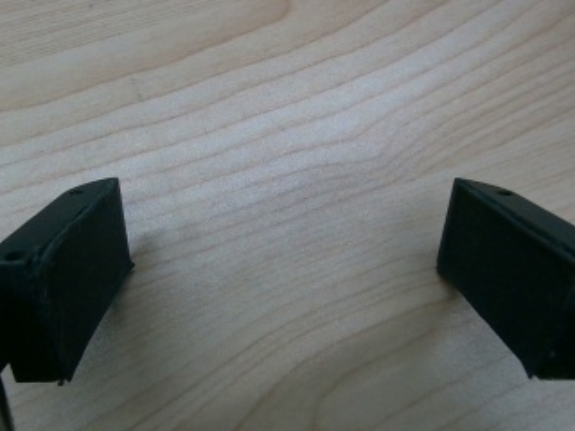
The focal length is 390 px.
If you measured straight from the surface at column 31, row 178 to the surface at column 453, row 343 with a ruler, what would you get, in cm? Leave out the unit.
12.7
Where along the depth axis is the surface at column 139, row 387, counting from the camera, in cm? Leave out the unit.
9.3
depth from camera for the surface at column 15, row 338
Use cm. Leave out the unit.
6.1
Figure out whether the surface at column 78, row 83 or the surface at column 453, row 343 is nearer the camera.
surface at column 453, row 343
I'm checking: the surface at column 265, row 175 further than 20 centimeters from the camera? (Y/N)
N
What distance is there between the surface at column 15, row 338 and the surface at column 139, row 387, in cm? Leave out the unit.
3.9
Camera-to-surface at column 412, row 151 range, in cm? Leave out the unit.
12.5
